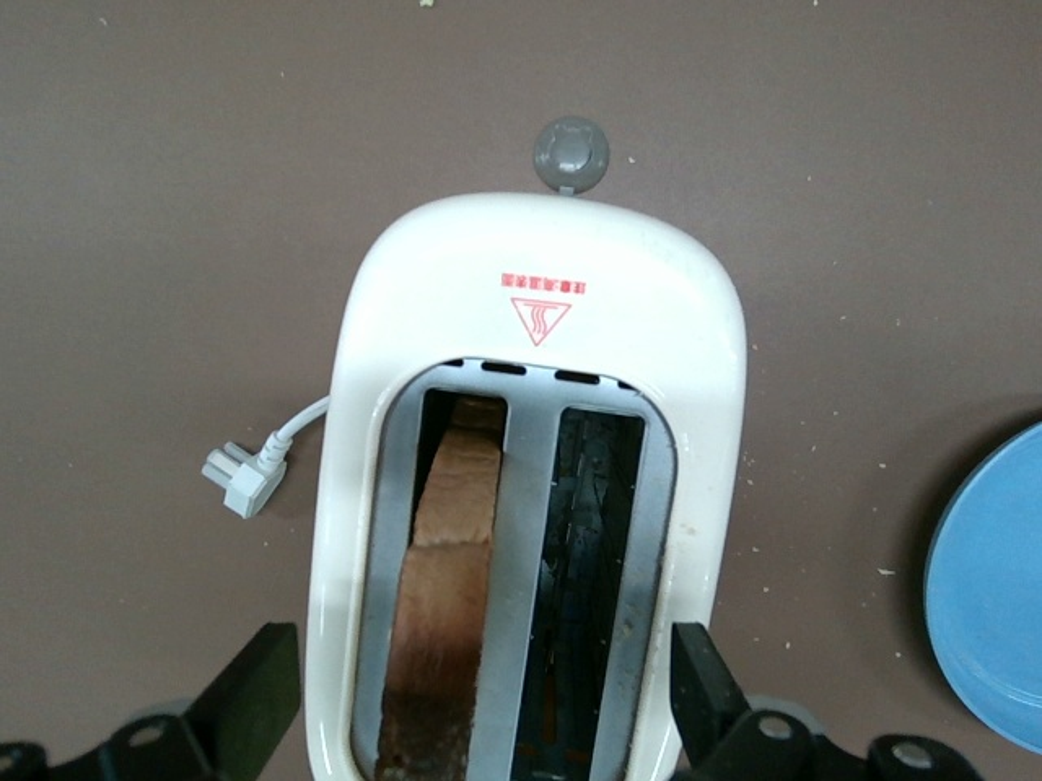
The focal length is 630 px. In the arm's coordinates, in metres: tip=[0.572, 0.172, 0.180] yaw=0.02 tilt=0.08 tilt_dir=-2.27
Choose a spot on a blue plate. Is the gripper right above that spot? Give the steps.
Blue plate: at (985, 554)
Where the gripper would land: (486, 635)
Error right in the image ≈ 0.251 m
Error up in the image ≈ -0.053 m (measured parallel to the ground, though from here the point appears above the landing spot)
Image right, in the arm's axes = (cos(yaw), sin(yaw)) = (cos(0.02), sin(0.02)) = (1.000, 0.020)
Image up, in the arm's axes = (-sin(yaw), cos(yaw)) = (-0.020, 1.000)
Move = error right × image right + error up × image up = 0.251 × (1.000, 0.020) + (-0.053) × (-0.020, 1.000) = (0.252, -0.048) m
Goal = tip + move = (0.572, 0.172) + (0.252, -0.048) = (0.824, 0.124) m
Length of the move = √(0.252² + (-0.048)²) = 0.257 m
Lined up (within 0.02 m)? 0.257 ≥ 0.02, so no
